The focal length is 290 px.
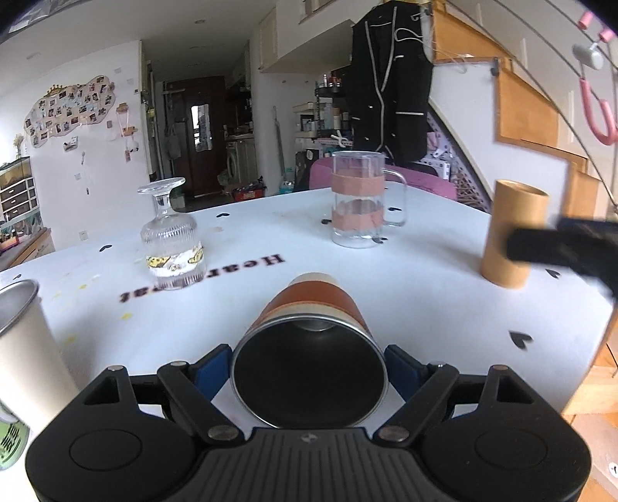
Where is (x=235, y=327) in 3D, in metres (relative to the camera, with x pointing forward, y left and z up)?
(0.253, 0.066, -0.041)

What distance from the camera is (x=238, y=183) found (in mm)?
3524

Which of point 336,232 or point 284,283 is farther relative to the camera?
point 336,232

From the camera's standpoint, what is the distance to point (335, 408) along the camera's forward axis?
150 millimetres

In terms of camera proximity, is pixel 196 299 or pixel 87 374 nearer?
pixel 87 374

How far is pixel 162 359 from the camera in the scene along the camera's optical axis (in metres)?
0.215

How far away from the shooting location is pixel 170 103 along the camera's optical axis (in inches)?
126.01

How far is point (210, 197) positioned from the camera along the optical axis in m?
3.909

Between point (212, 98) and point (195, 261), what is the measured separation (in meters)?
4.375

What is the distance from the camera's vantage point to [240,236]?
17.69 inches

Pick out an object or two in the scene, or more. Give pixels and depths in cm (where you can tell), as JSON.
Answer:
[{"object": "wooden cup", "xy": [506, 211], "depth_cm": 25.6}, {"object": "white tabletop", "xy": [425, 301], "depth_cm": 27.4}, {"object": "upside-down glass", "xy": [172, 241]}, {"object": "orange-banded cup", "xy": [309, 348]}, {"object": "glass mug", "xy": [357, 207]}]

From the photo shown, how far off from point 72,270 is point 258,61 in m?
2.435

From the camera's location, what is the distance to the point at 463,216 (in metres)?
0.511

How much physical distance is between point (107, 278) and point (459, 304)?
456mm

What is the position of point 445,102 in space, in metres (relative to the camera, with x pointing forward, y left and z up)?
(0.691, -0.421, 0.553)

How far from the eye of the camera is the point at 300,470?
0.049 meters

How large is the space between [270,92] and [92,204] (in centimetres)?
178.4
